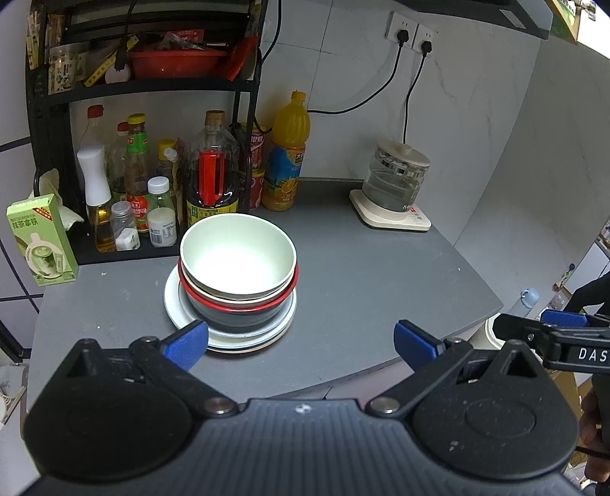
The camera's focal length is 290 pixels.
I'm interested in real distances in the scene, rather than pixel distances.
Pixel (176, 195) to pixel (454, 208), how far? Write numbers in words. forty-three inches
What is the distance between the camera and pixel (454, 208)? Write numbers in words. forty-four inches
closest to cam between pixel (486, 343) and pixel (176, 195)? pixel (176, 195)
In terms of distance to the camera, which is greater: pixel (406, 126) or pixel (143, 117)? pixel (406, 126)
